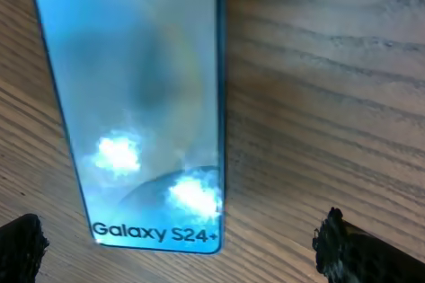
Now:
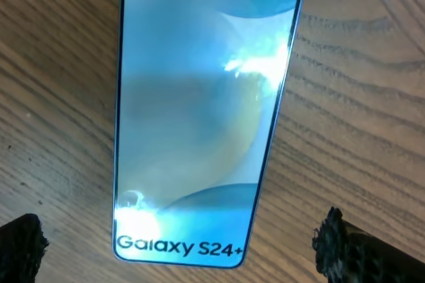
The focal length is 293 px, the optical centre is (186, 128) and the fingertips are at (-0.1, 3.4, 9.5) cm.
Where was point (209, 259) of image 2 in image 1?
[185, 244]
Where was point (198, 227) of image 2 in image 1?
[167, 213]
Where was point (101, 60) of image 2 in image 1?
[36, 52]
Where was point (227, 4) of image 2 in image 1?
out of view
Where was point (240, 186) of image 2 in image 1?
[203, 169]
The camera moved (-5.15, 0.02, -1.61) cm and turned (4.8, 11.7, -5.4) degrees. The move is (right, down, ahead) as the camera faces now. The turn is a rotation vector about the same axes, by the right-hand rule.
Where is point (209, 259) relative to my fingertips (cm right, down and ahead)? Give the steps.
Match in image 1: (185, 244)
Lens distortion: small
With the camera's turn undone = (185, 244) rotated by (-4.8, -11.7, 5.4) degrees = (110, 273)
Parallax in x = 110 − 209 = -99 px
Pixels from centre = 110 − 186 = -76 px
Depth = (focal length × move right − pixels from centre × move ahead) / parallax = (293 × (-5.15) − (-76) × (-1.61)) / (-99) = (-1508.95 − 122.36) / (-99) = -1631.31 / (-99) = 16.5 cm
Right of the camera = (x − centre x) × depth / focal length = (209 − 186) × 16.5 / 293 = 1.3 cm
Down from the camera = (y − centre y) × depth / focal length = (259 − 128) × 16.5 / 293 = 7.4 cm
Offset = (right, down, depth) − fingertips = (1.3, 7.4, 16.5) − (-0.1, 3.4, 9.5) = (1.4, 4.0, 7.0) cm
Between the fingers? no
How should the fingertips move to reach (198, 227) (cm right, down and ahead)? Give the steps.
Match in image 1: (167, 213)
Lens distortion: small
With the camera's turn undone = (167, 213) rotated by (-4.8, -11.7, 5.4) degrees = (94, 239)
Parallax in x = 94 − 198 = -104 px
Pixels from centre = 94 − 186 = -92 px
Depth = (focal length × move right − pixels from centre × move ahead) / parallax = (293 × (-5.15) − (-92) × (-1.61)) / (-104) = (-1508.95 − 148.12) / (-104) = -1657.07 / (-104) = 15.9 cm
Right of the camera = (x − centre x) × depth / focal length = (198 − 186) × 15.9 / 293 = 0.7 cm
Down from the camera = (y − centre y) × depth / focal length = (227 − 128) × 15.9 / 293 = 5.4 cm
Offset = (right, down, depth) − fingertips = (0.7, 5.4, 15.9) − (-0.1, 3.4, 9.5) = (0.8, 2.0, 6.4) cm
Between the fingers? no
